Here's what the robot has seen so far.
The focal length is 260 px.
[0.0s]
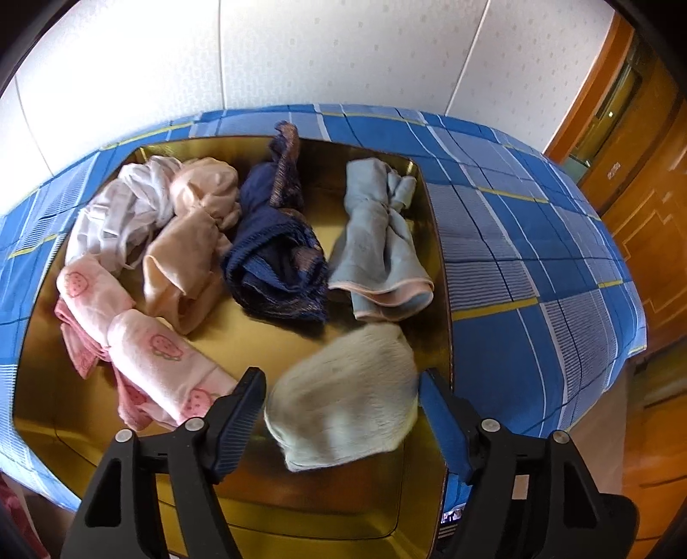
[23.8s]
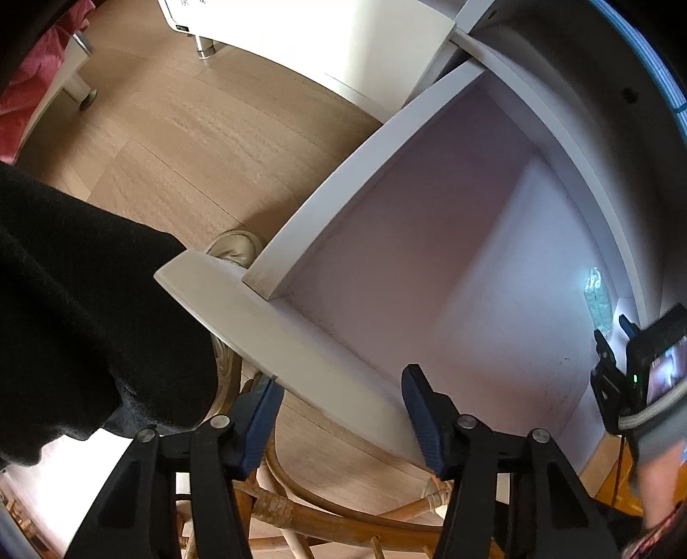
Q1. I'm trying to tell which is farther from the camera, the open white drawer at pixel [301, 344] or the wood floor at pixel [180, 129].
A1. I'd go with the wood floor.

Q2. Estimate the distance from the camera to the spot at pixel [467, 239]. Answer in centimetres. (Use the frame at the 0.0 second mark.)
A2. About 22 cm.

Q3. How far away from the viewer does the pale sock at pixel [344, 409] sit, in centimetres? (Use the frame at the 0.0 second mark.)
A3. I'd say 10 cm.

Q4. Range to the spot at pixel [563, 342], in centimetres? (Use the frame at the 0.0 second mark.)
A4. Looks like 18 cm.

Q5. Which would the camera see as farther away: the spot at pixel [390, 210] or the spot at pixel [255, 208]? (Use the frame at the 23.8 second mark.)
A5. Farther: the spot at pixel [255, 208]

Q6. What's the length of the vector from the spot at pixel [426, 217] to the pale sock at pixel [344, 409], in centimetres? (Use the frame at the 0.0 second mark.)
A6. I'd say 13 cm.

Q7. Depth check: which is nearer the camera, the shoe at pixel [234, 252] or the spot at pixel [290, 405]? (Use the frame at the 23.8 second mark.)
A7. The shoe at pixel [234, 252] is closer.

